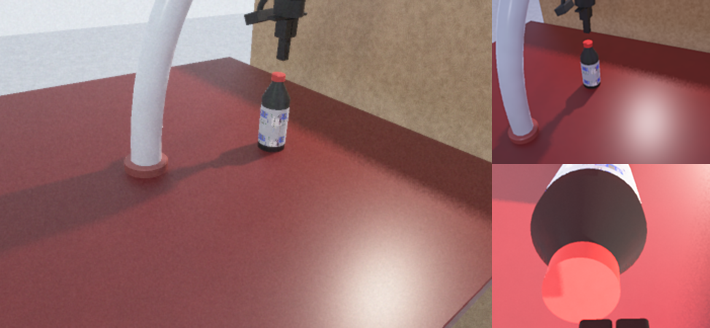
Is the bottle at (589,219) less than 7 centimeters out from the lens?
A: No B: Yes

A

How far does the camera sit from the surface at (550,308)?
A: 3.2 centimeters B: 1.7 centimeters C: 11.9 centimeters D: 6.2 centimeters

C

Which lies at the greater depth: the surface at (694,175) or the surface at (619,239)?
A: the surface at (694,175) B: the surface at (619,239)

A

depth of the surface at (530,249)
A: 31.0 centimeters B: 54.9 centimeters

A

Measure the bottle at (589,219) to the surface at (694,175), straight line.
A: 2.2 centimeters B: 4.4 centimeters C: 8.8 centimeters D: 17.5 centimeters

D

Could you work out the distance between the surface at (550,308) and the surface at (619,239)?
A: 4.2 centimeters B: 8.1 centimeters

A

